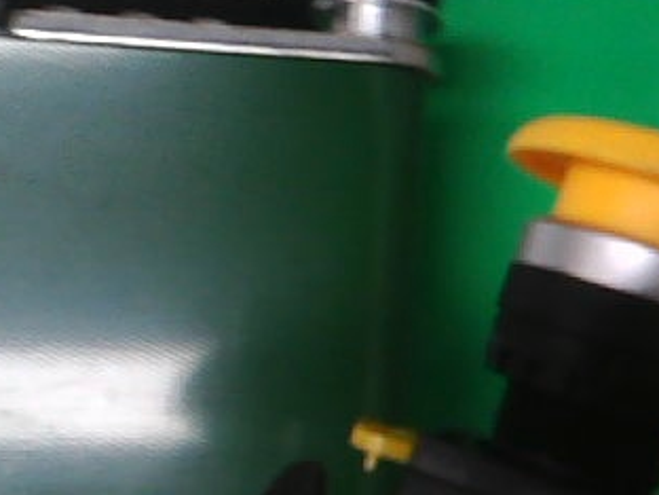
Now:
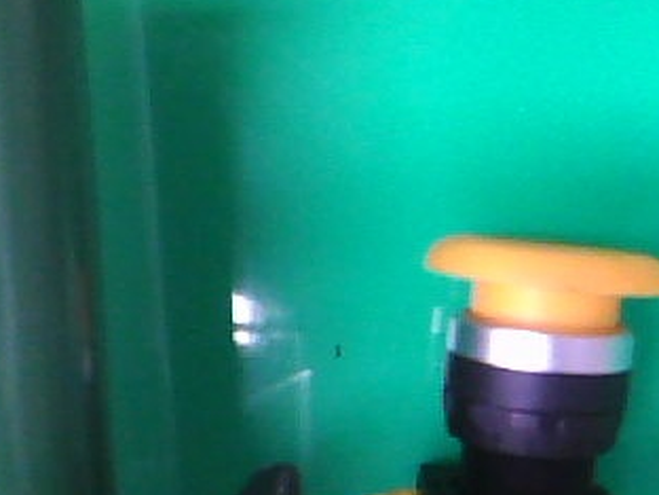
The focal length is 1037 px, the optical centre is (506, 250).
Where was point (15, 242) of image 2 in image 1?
[398, 230]
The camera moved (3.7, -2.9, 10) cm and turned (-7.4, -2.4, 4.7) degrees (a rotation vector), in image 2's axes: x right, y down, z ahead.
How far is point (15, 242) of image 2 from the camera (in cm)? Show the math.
Match in image 1: (398, 230)
Lens distortion: small
Without the rotation = (398, 230) rotated by (7.4, 2.4, -4.7) degrees = (434, 103)
Disparity in x = 434 - 15 = 419 px
Pixels from centre = 434 - 506 = -72 px
Depth = (focal length * move right - pixels from centre * move ahead) / disparity = (1037 * 3.7 - (-72) * 10) / 419 = (3836.9 - (-720)) / 419 = 4556.9 / 419 = 10.9 cm
